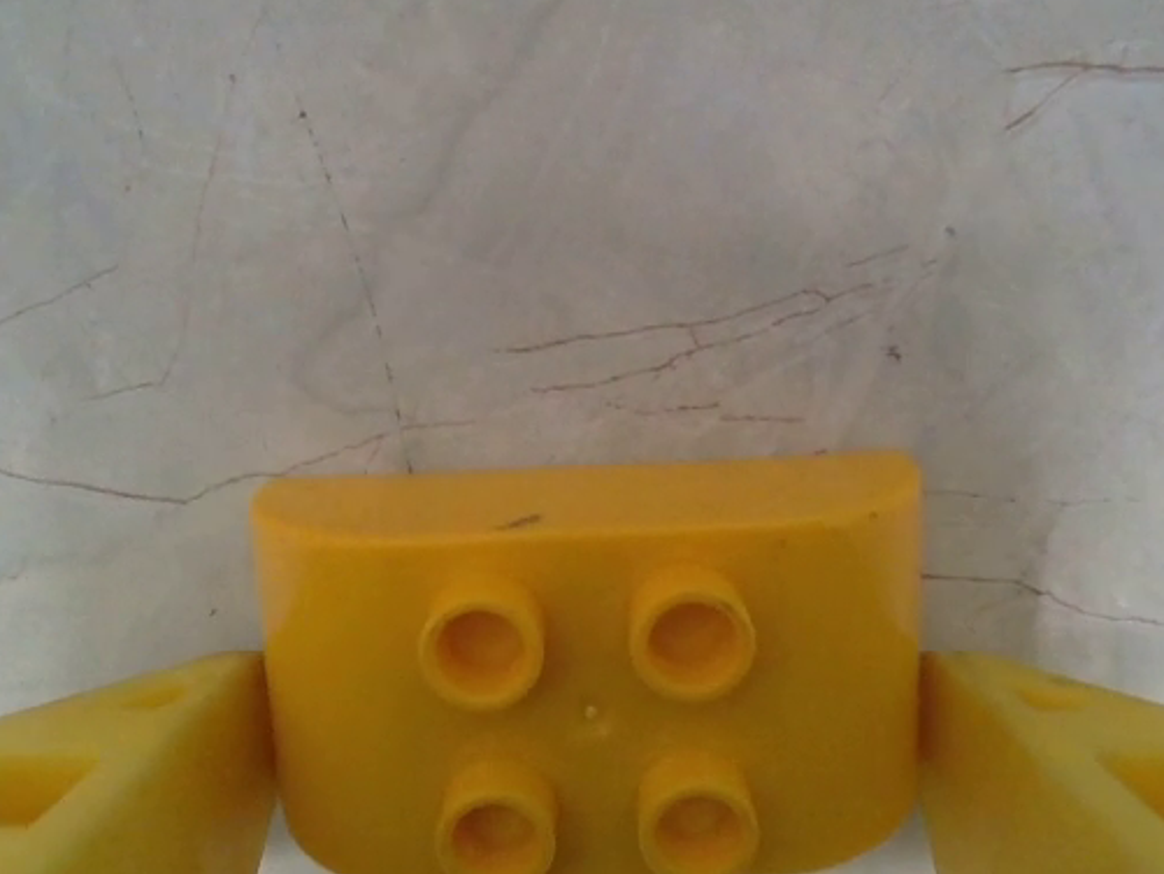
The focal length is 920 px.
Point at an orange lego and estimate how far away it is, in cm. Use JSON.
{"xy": [614, 672], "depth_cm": 7.5}
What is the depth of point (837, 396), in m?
0.089
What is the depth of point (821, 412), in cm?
8.9
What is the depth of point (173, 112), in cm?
8.5
